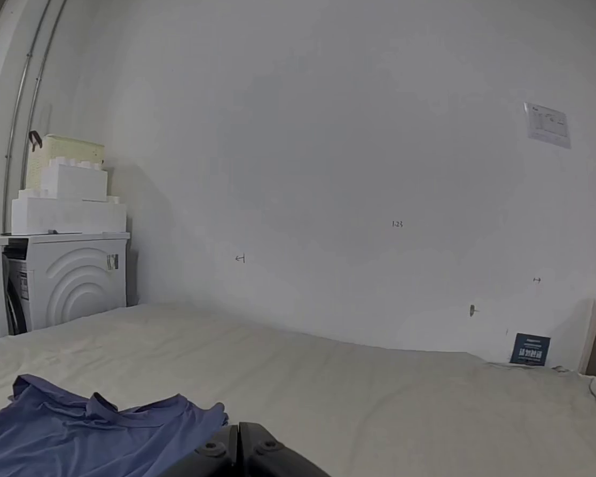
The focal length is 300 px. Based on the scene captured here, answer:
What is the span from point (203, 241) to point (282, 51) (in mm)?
984

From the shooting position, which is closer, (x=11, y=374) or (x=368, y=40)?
(x=11, y=374)

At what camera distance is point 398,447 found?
0.45 meters

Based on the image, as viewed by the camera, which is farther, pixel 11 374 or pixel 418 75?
pixel 418 75

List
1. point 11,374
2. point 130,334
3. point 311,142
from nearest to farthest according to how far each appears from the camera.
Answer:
1. point 11,374
2. point 130,334
3. point 311,142

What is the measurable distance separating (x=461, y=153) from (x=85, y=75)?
2.42 meters

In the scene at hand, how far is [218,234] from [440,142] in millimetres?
1021

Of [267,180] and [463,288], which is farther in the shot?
[267,180]

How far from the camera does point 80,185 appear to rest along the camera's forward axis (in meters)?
1.11

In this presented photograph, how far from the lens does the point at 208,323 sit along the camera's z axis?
1.09 metres

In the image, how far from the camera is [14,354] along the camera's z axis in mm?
529

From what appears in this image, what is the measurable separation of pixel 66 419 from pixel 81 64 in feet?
8.23

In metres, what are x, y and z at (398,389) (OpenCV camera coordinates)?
(0.273, 0.372, 0.697)

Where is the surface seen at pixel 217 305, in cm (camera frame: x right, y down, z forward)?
(-37.1, 30.4, 133.7)

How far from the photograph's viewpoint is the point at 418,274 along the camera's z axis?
110.7cm

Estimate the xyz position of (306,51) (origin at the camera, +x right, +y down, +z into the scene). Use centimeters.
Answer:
(7.0, -86.1, 125.4)

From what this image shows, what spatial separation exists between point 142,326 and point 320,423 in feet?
2.47

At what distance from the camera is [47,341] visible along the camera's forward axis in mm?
670

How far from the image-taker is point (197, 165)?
1.39 meters

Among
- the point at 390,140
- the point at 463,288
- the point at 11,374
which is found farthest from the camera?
the point at 390,140

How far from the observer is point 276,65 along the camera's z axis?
129.2 centimetres

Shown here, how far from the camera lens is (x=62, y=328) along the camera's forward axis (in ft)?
2.60

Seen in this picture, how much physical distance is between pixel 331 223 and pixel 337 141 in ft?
1.11
